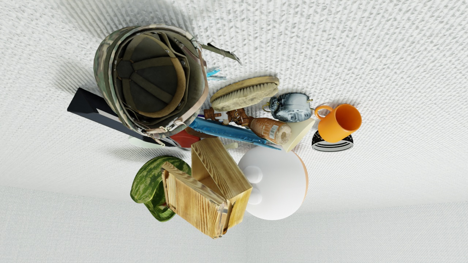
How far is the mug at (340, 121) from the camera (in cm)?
89.7
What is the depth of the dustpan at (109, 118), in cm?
89.2
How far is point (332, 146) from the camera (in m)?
0.975
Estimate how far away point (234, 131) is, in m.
0.891
